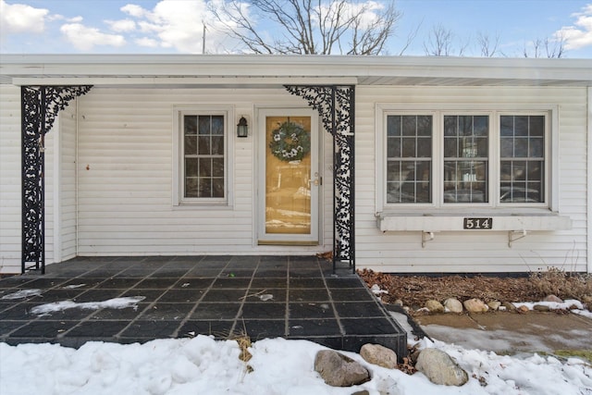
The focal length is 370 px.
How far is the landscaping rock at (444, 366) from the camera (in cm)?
254.5
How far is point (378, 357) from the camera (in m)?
2.639
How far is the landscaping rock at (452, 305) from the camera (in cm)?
433.6
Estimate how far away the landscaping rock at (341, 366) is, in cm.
248.6
